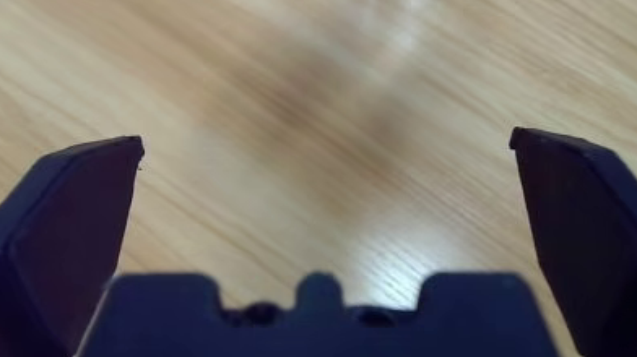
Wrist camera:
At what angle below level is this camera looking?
around 86°
